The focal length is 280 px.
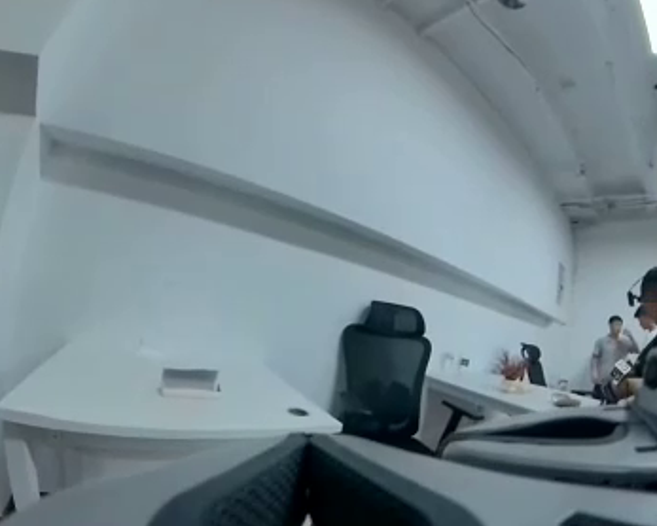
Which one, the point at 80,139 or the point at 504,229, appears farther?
the point at 504,229

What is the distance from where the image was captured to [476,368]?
217.0 centimetres

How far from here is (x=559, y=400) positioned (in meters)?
1.30

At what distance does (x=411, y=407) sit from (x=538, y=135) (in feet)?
9.62

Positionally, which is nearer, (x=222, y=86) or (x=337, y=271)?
(x=222, y=86)

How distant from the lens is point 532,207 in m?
2.71

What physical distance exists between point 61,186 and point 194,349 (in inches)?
31.95

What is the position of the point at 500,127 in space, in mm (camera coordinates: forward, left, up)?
(2368, -1597, 1283)

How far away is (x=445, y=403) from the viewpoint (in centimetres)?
122.1

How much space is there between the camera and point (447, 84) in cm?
190.1

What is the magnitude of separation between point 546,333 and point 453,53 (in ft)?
11.46

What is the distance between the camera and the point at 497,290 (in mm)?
2204

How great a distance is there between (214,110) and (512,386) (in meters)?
2.11

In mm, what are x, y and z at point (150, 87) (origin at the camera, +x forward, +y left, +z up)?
(845, 620, 644)

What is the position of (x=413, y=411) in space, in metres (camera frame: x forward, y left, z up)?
(1.353, -0.458, -0.773)

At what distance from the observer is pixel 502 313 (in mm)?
2461

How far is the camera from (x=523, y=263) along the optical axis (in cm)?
245.6

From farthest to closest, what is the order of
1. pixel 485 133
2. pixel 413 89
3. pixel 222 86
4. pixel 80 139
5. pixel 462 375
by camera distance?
pixel 485 133 > pixel 462 375 > pixel 413 89 > pixel 222 86 > pixel 80 139

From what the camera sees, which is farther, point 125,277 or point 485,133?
point 485,133

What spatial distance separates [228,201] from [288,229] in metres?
0.30

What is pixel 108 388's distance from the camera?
547 millimetres

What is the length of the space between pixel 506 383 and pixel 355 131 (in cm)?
170.0

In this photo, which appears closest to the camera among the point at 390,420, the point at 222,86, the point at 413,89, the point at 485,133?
the point at 222,86
